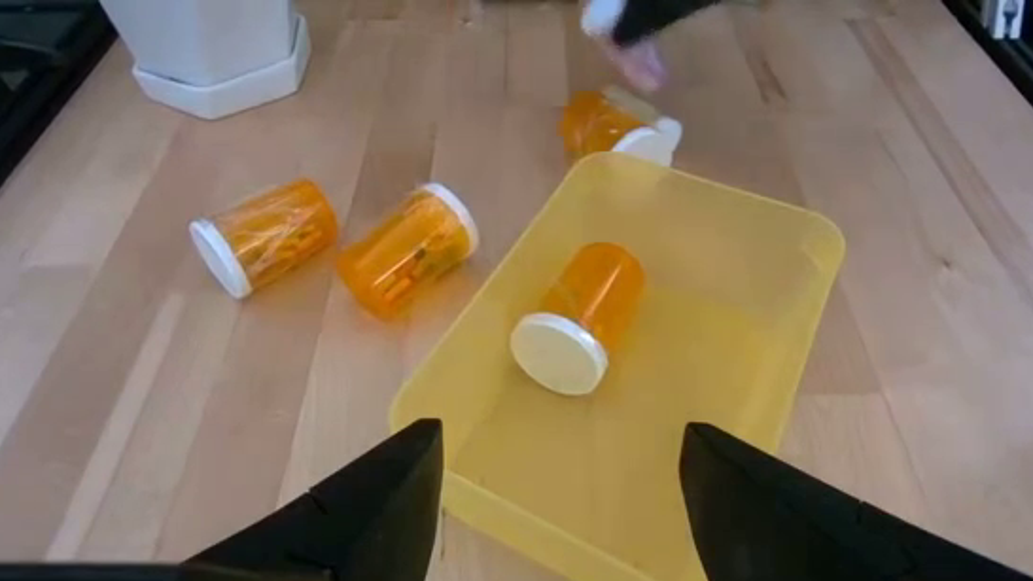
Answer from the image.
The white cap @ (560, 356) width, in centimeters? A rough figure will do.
The true width of the white cap @ (560, 356) is 4 centimeters.
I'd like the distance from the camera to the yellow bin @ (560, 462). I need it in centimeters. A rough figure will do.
The camera sees the yellow bin @ (560, 462) at a depth of 28 centimeters.
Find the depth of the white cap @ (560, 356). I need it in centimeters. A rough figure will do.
The white cap @ (560, 356) has a depth from the camera of 28 centimeters.
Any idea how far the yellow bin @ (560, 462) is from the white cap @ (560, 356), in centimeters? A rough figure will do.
In the real scene, the yellow bin @ (560, 462) and the white cap @ (560, 356) are separated by 5 centimeters, point to point.
